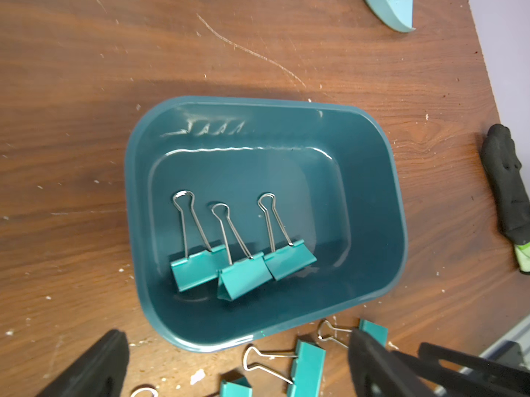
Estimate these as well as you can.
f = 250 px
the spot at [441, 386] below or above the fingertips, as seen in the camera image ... below
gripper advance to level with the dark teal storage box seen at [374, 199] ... 0.169 meters
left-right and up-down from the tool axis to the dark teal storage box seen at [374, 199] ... right: 0.149 meters; down: 0.039 meters
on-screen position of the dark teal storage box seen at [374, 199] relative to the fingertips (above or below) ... above
